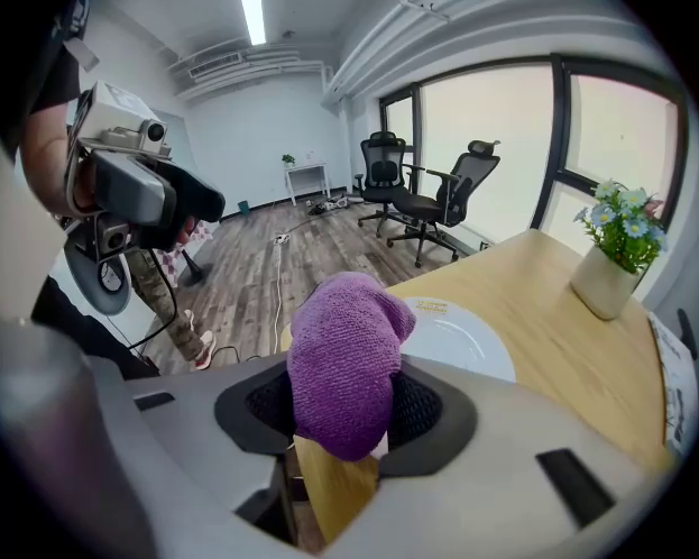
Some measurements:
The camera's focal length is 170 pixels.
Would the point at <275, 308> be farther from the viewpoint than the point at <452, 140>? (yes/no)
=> No.
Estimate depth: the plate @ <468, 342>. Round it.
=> 13cm.
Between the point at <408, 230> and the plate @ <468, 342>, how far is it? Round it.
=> 187cm.
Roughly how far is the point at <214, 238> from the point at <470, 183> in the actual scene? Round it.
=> 362cm.
